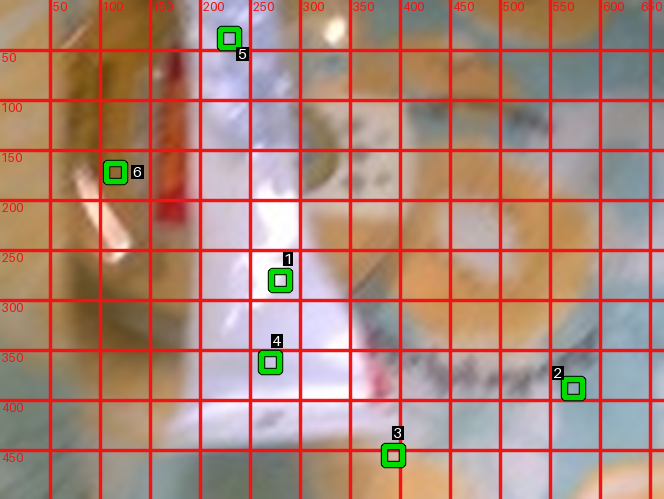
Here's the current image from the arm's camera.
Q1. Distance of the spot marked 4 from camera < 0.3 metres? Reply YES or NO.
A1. YES

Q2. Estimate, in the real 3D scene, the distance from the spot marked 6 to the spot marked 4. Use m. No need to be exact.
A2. 0.05 metres

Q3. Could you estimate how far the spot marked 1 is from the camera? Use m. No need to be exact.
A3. 0.17 metres

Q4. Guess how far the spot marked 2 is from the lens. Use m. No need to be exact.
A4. 0.22 metres

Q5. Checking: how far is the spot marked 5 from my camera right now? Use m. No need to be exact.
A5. 0.18 metres

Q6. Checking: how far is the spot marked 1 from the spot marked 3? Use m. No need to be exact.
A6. 0.05 metres

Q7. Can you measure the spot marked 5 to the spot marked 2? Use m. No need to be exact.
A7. 0.10 metres

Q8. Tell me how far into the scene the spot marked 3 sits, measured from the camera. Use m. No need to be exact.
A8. 0.21 metres

